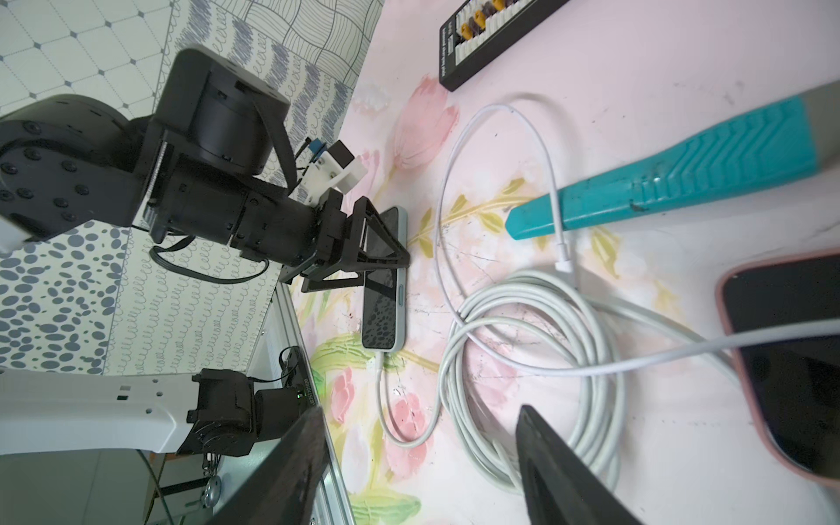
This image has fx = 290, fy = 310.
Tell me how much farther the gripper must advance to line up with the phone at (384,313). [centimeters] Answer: 19.5 centimeters
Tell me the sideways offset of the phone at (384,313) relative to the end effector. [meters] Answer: 0.036 meters left
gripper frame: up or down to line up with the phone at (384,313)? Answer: down
